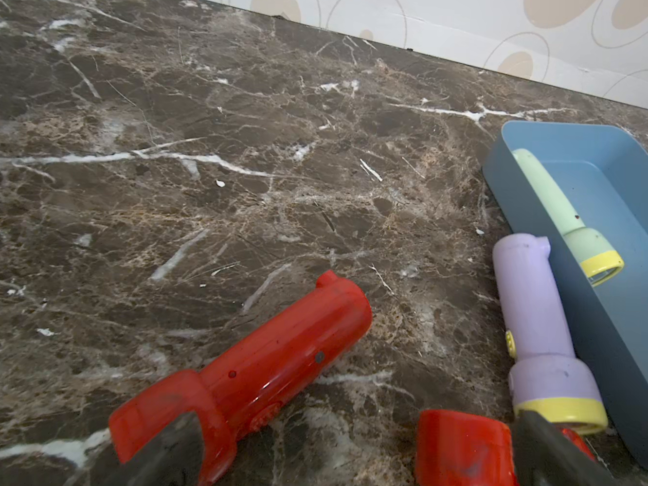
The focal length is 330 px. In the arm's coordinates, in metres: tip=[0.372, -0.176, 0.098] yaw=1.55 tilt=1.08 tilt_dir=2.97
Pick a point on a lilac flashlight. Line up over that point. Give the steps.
Lilac flashlight: pixel (537, 316)
Spot straight below the gripper: (309, 451)
Error right in the image ≈ 0.133 m
Error up in the image ≈ 0.068 m
Image right, in the arm's axes = (cos(yaw), sin(yaw)) = (cos(1.55), sin(1.55)) = (0.021, 1.000)
Image up, in the arm's axes = (-sin(yaw), cos(yaw)) = (-1.000, 0.021)
Move = error right × image right + error up × image up = 0.133 × (0.021, 1.000) + 0.068 × (-1.000, 0.021) = (-0.065, 0.134) m
New position = tip + move = (0.372, -0.176) + (-0.065, 0.134) = (0.307, -0.042) m
Length of the move = √((-0.065)² + 0.134²) = 0.149 m
Lined up to begin with (within 0.02 m)? 0.149 ≥ 0.02, so no
